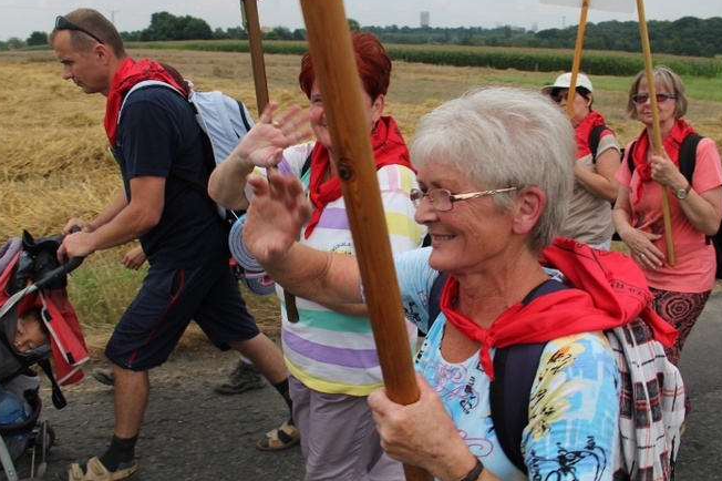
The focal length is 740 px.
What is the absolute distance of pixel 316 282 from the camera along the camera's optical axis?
196 centimetres

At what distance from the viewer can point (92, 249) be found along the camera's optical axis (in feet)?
9.72

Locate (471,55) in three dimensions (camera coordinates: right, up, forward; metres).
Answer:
(8.81, 14.73, 58.82)

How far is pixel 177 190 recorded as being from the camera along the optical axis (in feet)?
10.1

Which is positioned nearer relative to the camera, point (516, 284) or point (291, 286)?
point (516, 284)

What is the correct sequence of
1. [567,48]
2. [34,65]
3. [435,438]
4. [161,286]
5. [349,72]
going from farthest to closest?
[567,48] > [34,65] > [161,286] > [435,438] > [349,72]

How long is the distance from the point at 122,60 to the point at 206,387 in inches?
70.1

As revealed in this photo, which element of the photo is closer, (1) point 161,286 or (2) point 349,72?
(2) point 349,72

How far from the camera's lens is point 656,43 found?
57.6 metres

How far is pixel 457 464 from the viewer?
125 centimetres

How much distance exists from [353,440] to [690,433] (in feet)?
7.30

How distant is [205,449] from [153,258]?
3.17 ft

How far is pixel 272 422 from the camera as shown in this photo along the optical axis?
3.71m

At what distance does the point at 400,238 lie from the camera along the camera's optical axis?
2.09m

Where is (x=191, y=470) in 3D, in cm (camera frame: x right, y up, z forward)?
(-76, -103, 330)

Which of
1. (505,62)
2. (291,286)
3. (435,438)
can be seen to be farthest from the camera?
(505,62)

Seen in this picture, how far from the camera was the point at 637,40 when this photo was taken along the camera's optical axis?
60.7m

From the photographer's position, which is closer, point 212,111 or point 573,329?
point 573,329

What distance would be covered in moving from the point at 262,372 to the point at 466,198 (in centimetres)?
236

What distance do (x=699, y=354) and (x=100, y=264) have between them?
416cm

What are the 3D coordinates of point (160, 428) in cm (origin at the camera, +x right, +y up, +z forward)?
(-99, -92, 363)

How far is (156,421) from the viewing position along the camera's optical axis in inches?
145

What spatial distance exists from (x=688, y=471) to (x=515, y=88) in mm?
2622
